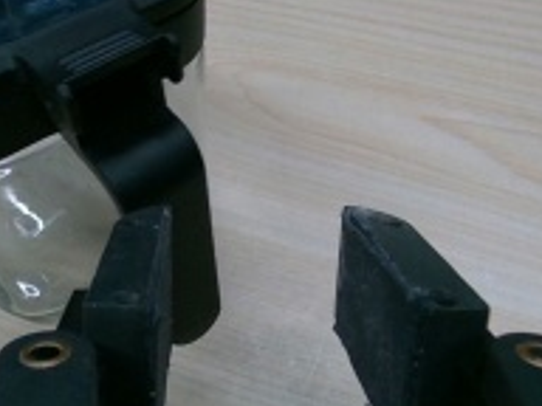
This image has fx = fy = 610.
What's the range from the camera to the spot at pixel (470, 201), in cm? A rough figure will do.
~20 centimeters.
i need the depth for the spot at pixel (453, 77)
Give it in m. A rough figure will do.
~0.24 meters.
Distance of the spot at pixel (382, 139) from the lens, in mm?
~219 millimeters.
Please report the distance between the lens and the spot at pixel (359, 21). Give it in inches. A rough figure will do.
~10 inches.
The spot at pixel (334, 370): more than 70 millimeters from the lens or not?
Yep.
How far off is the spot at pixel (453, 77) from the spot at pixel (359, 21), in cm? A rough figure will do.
~5 centimeters.
